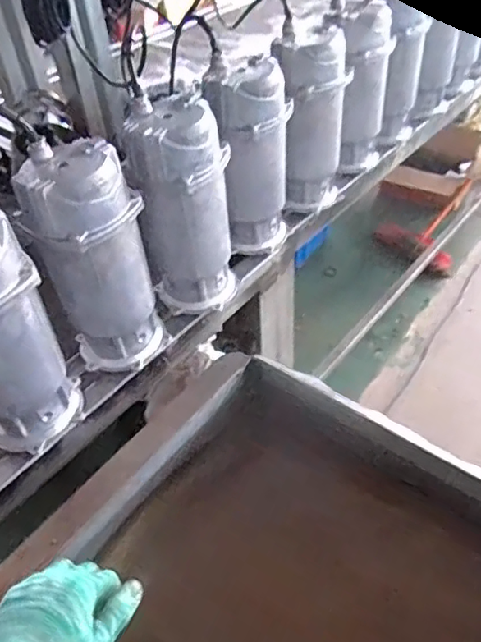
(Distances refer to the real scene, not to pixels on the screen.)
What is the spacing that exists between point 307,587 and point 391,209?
212.6cm

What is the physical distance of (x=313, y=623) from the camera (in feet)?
2.442

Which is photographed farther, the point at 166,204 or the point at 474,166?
the point at 474,166

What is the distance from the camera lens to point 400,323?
2009 millimetres

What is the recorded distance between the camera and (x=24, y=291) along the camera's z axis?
59.4cm

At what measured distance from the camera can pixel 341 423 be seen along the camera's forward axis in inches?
31.33

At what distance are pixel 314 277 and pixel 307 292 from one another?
0.448ft

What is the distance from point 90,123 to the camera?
1.086 metres

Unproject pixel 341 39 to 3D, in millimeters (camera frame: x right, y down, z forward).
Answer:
(167, -466, 925)

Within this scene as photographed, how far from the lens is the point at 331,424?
0.800 m

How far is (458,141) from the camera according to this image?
100.14 inches

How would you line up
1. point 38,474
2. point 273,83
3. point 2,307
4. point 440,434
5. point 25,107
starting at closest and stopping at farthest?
point 2,307 → point 38,474 → point 273,83 → point 25,107 → point 440,434

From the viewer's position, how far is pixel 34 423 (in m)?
0.709

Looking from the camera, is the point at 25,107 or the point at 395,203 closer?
the point at 25,107

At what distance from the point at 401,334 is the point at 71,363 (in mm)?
1426

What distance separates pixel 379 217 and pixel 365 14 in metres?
1.725

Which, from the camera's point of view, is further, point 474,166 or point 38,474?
point 474,166

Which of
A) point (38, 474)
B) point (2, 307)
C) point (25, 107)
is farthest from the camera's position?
point (25, 107)

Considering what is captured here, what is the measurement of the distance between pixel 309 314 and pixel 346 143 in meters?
1.035

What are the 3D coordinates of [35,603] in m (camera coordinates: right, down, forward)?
(-0.183, 0.253, 0.499)

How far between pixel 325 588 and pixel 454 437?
1022 millimetres

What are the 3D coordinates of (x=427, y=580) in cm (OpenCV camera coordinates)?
(24.7, 34.4, 73.6)

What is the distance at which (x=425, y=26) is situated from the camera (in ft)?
3.667
